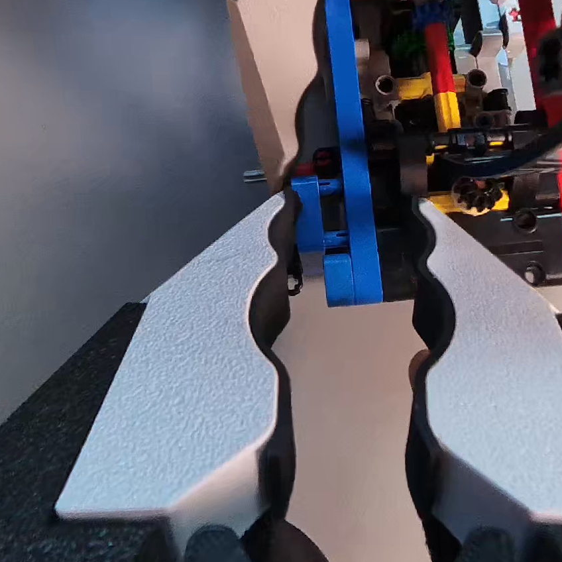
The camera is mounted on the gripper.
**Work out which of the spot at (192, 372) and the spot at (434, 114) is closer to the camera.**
The spot at (192, 372).

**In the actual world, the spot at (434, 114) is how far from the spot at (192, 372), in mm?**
125 millimetres.

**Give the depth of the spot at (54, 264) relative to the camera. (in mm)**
203 millimetres.

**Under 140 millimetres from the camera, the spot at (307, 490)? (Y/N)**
N.

